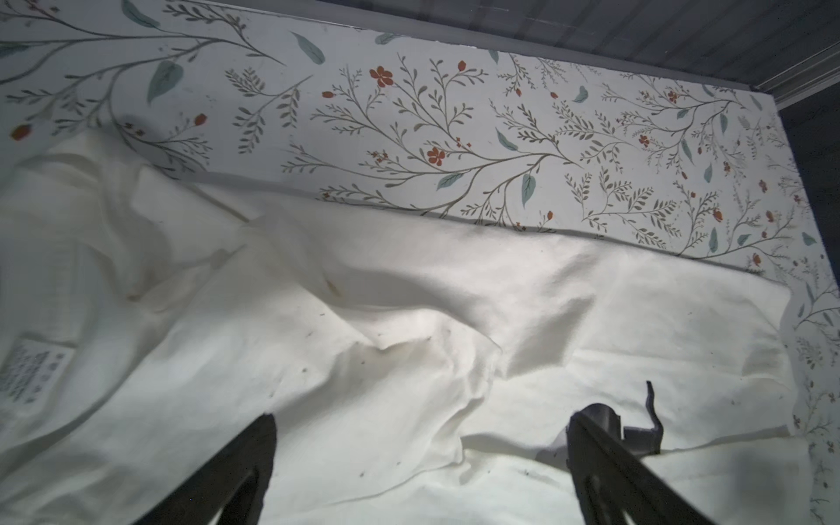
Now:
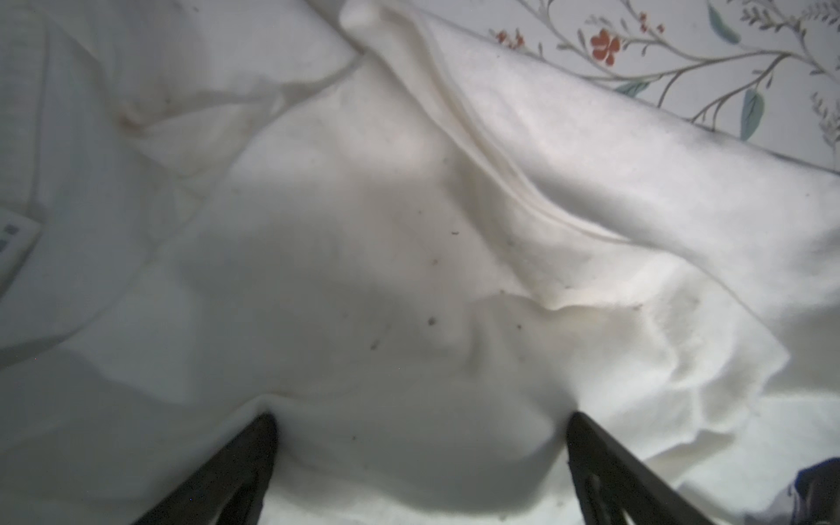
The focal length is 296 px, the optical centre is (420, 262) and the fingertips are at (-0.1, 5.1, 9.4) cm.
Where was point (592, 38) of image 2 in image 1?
[428, 152]
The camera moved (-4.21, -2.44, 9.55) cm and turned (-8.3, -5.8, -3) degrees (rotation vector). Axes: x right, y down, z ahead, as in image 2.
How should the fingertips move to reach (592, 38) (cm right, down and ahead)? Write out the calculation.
Same point in image 1: (428, 152)
Lens distortion: small
Without the rotation = (428, 152) rotated by (8.3, 5.8, 3) degrees = (467, 100)
Parallax in x = 467 - 592 = -125 px
Pixels from centre = 467 - 420 = 47 px
Depth = (focal length · move right - pixels from centre · move ahead) / parallax = (296 · (-4.21) - 47 · 9.55) / (-125) = (-1246.16 - 448.85) / (-125) = -1695.01 / (-125) = 13.6 cm
Right of the camera ≈ 7.9 cm
Down from the camera ≈ -9.7 cm
From the fingertips = (right, down, depth) - fingertips = (7.9, -9.7, 13.6) - (-0.1, 5.1, 9.4) = (8.0, -14.8, 4.2) cm
Is that point where the fingertips would close? no
